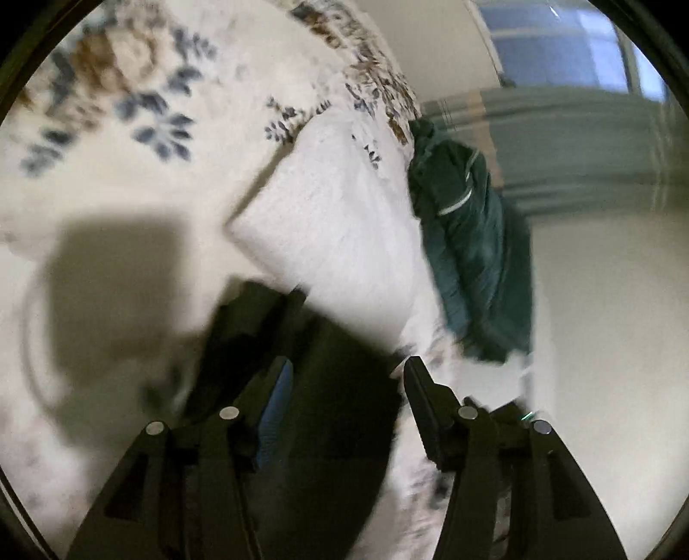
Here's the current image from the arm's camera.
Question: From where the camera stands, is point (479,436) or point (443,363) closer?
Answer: Point (479,436)

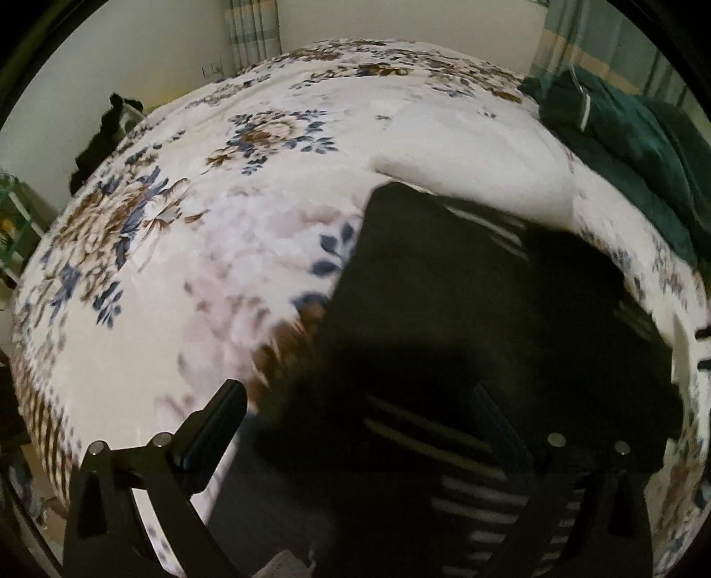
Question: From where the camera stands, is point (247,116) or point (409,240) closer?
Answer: Point (409,240)

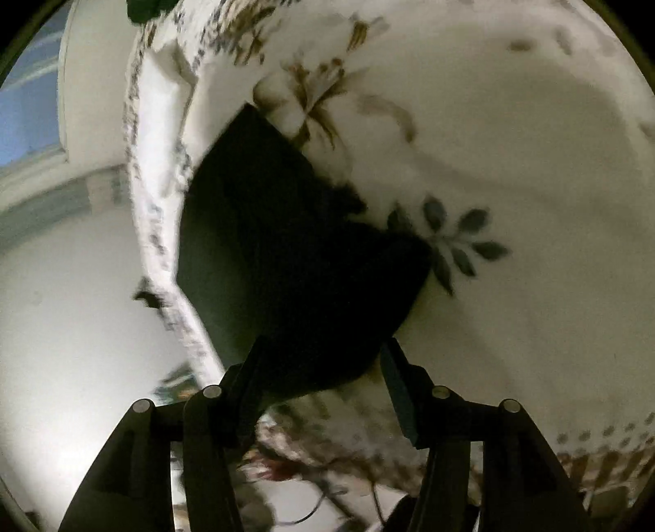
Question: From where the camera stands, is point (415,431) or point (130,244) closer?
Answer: Point (415,431)

